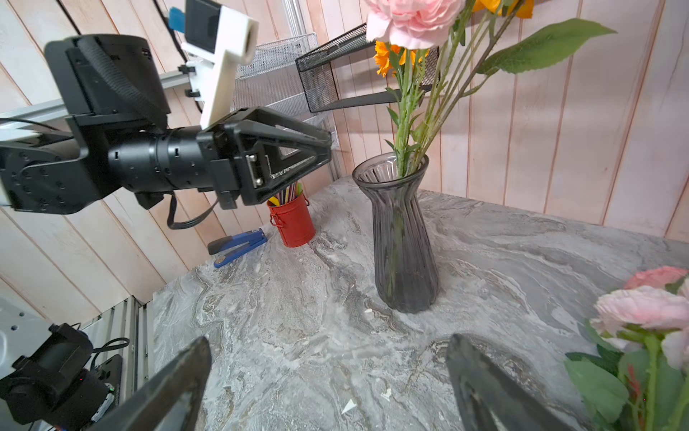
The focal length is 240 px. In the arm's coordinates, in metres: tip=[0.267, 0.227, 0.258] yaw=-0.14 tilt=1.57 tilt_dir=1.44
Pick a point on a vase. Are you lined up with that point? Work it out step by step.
Vase: pixel (404, 239)
Spot straight below the gripper: below the image
Offset right in the image ≈ 0.067 m
Offset up in the image ≈ 0.201 m
Image right, in the arm's axes = (cos(yaw), sin(yaw)) = (cos(-0.14), sin(-0.14)) = (0.990, -0.140)
Image up, in the arm's axes = (-sin(yaw), cos(yaw)) = (0.140, 0.990)
Move = offset right × image right + offset up × image up = 0.067 × (0.990, -0.140) + 0.201 × (0.140, 0.990) = (0.094, 0.190) m
Target = tip + move = (0.267, 0.227) + (0.094, 0.190) = (0.361, 0.417) m
Length of the move = √(0.094² + 0.190²) = 0.212 m
Lined up (within 0.02 m)? 0.212 ≥ 0.02, so no
